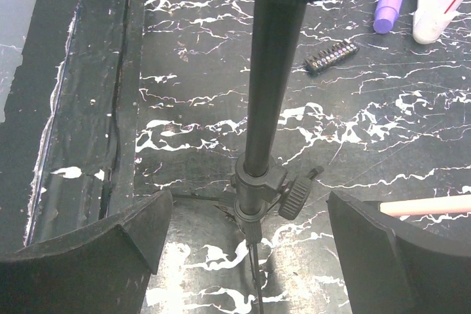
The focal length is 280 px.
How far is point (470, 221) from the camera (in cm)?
28.9
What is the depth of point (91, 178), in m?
0.30
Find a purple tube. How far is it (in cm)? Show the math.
Location: (388, 13)
Edges: (374, 12), (397, 18)
Size in pixels = sqrt((397 - 374)^2 + (18 - 12)^2) = 24 px
Physical size ≈ 3.0 cm
Distance = focal length * physical size / size in pixels = 280 * 3.0 / 24 = 35.0 cm
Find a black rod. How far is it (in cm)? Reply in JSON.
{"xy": [282, 40], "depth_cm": 9.2}
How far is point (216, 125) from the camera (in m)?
0.32
